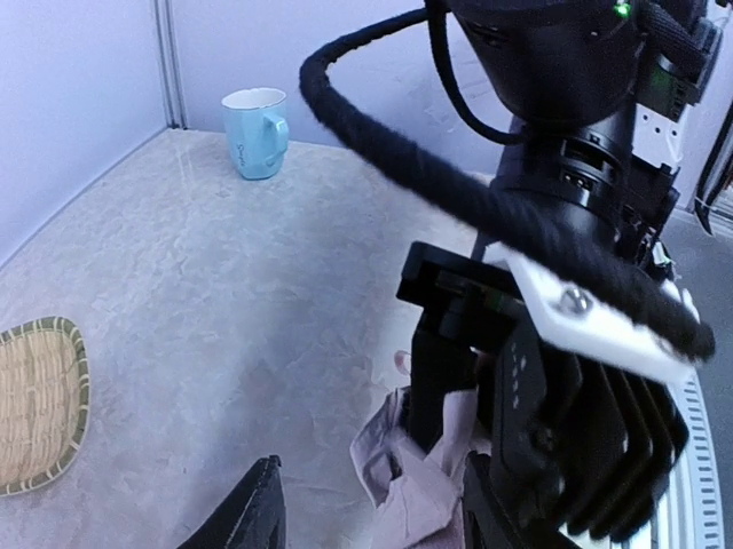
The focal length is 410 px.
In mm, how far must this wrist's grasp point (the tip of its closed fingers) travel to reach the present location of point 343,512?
183

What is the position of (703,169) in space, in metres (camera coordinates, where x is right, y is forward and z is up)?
(0.592, 0.523, 0.186)

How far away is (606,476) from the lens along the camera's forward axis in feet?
0.17

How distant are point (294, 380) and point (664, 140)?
0.43 metres

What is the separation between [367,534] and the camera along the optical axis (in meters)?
0.23

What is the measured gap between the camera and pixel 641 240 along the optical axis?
1.309 feet

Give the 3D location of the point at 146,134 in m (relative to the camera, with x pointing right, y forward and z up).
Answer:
(-0.419, 0.655, 0.266)

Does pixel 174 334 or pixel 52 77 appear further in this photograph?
pixel 52 77

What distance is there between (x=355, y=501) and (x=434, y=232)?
1.024 ft

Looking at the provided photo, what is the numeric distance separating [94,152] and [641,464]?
0.74 metres

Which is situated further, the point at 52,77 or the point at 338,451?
the point at 52,77

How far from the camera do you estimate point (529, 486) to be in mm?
61

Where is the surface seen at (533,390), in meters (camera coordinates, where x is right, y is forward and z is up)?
(0.032, 0.071, -0.022)

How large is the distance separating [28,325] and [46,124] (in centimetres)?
33.6

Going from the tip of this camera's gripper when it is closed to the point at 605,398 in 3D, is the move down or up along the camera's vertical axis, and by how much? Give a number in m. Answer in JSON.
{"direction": "up", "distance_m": 0.029}

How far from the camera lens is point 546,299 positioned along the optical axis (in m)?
0.07

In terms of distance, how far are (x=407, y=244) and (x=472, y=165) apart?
28.8cm

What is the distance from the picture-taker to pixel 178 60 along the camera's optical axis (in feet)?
2.12

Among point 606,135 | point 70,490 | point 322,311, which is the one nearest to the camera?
point 606,135

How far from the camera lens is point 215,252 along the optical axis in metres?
0.42

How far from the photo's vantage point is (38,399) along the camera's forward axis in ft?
0.86

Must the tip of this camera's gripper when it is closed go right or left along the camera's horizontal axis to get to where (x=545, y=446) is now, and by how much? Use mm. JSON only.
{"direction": "right", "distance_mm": 30}

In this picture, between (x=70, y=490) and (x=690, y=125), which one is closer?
(x=70, y=490)

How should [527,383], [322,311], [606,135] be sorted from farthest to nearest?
[322,311] → [606,135] → [527,383]

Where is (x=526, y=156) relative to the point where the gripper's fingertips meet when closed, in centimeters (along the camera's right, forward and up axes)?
(5.9, 4.6, 9.6)

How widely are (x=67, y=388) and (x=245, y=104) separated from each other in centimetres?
40.1

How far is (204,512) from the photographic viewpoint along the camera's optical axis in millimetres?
229
